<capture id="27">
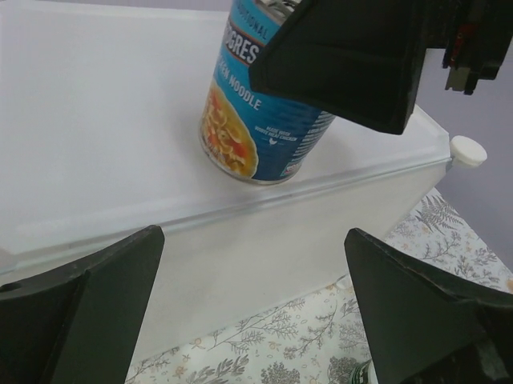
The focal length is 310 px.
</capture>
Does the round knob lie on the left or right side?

Right.

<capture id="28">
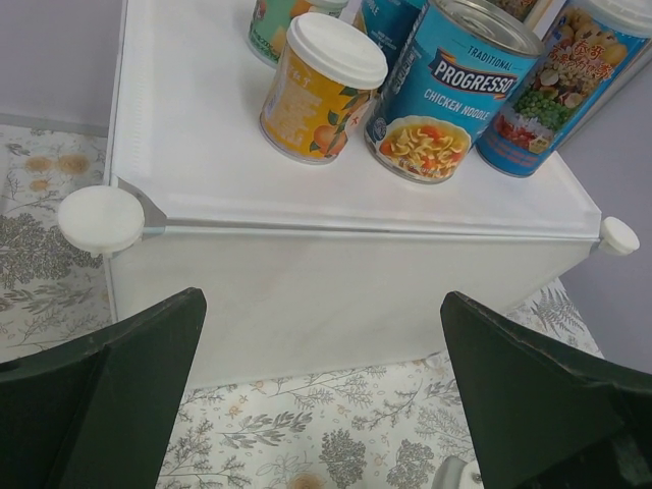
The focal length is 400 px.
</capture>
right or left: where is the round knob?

Left.

